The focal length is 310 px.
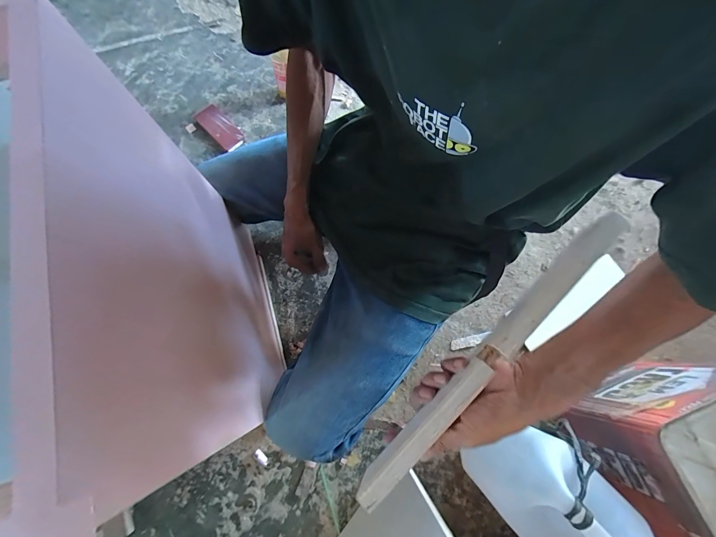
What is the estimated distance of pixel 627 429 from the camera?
42.9cm

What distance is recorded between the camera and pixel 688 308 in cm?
26.9

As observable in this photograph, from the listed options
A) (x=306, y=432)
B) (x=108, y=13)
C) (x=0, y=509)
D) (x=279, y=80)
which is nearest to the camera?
(x=0, y=509)

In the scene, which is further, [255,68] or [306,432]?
[255,68]

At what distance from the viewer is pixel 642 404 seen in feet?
1.47

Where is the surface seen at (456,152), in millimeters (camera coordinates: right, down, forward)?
(90, -106, 285)

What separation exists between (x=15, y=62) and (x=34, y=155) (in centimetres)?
8.8

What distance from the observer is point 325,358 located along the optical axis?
448mm

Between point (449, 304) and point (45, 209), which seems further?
point (449, 304)

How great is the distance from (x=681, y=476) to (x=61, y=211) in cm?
67.2

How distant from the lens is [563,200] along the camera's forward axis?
0.866 ft

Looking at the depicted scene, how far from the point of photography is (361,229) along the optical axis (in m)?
0.47

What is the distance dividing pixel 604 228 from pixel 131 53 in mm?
1189

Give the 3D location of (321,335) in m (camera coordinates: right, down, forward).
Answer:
(-0.055, 0.101, 0.472)

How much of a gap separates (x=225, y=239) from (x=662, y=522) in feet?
2.48

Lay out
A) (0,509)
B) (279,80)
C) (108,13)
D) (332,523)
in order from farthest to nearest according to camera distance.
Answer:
(108,13)
(279,80)
(332,523)
(0,509)

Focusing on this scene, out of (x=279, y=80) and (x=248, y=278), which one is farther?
(x=279, y=80)

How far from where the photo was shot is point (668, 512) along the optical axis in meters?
0.40

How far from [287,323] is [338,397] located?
0.30m

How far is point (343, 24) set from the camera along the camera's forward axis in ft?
0.95

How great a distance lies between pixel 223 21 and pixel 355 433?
3.814 ft

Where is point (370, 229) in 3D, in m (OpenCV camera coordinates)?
(0.018, -0.057, 0.457)

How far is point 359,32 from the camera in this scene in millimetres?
288
